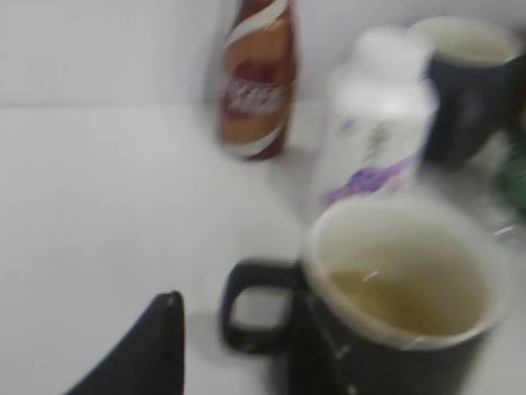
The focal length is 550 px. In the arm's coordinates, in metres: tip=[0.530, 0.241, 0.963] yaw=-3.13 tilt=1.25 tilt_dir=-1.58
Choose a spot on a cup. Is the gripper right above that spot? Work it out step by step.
Cup: pixel (475, 64)
Where the gripper would land: below the picture
Gap right in the picture ≈ 0.169 m
Gap up in the picture ≈ 0.269 m
Picture right, in the arm's axes = (cos(yaw), sin(yaw)) = (cos(-3.13), sin(-3.13)) = (-1.000, -0.012)
Picture up, in the arm's axes = (-sin(yaw), cos(yaw)) = (0.012, -1.000)
Move = gap right * picture right + gap up * picture up = 0.169 * (-1.000, -0.012) + 0.269 * (0.012, -1.000) = (-0.166, -0.271) m
Goal = tip + move = (0.530, 0.241) + (-0.166, -0.271) = (0.364, -0.030) m
Length of the move = sqrt((-0.166)^2 + (-0.271)^2) = 0.318 m
Lined up (within 0.02 m)? 0.318 >= 0.02, so no
